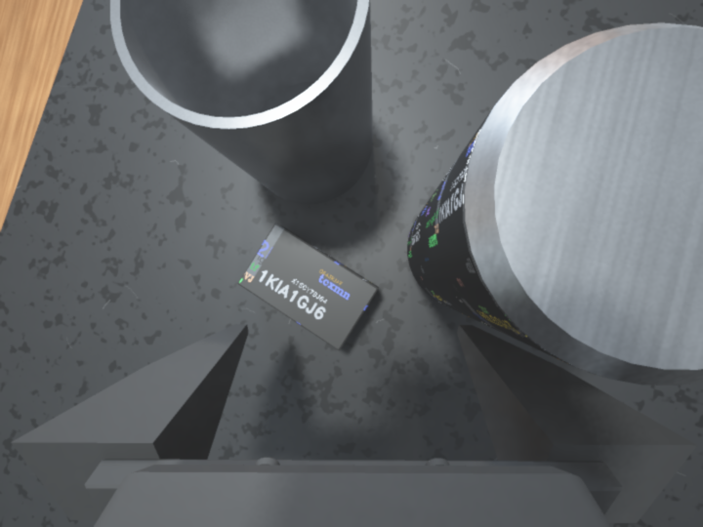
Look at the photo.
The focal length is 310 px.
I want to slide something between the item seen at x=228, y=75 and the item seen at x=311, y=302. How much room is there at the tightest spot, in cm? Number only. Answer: 1.6
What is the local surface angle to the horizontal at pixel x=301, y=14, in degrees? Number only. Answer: 89
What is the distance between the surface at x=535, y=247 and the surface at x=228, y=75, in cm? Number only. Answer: 15.5
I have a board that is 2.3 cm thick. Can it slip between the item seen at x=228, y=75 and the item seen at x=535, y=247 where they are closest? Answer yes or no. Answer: yes
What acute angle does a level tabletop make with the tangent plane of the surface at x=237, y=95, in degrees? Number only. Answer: 90
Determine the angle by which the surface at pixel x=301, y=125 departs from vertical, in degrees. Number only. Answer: 0
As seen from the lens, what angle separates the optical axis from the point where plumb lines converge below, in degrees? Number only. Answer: 5
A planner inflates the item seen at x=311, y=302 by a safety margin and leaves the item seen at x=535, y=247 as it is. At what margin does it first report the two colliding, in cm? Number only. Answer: 2.0
